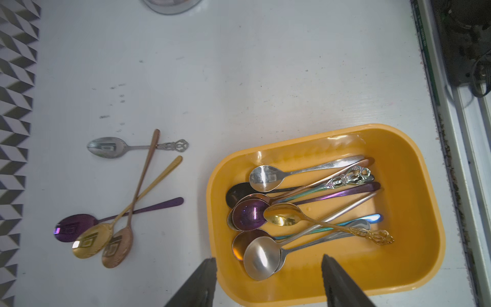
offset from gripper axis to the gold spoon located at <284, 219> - 3.7 cm to the right; 7.9 cm down
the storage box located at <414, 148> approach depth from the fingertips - 10.6 cm
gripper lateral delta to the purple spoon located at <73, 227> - 30.0 cm to the left
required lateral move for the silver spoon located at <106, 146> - left
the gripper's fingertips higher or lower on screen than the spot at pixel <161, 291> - higher
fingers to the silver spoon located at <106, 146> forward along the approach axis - 21.1 cm
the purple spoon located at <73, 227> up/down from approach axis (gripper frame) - 12.7 cm down
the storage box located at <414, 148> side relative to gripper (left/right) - right
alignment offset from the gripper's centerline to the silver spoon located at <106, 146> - 25.8 cm to the left; 2.2 cm down
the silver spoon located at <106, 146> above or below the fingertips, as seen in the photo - above
